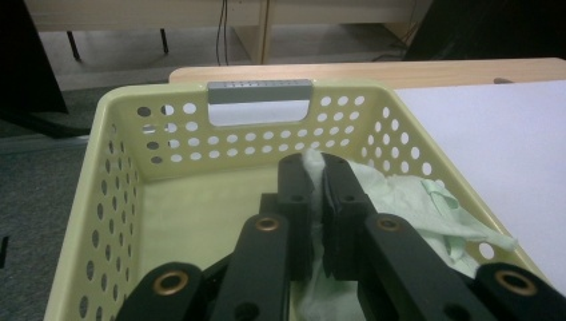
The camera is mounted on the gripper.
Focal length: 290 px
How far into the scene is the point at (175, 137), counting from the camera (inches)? 8.6
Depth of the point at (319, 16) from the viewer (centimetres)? 148.4
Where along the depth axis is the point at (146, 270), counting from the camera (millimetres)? 190
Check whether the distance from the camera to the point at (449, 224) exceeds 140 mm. Nope
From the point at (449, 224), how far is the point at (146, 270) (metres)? 0.181
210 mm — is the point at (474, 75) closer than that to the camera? Nope
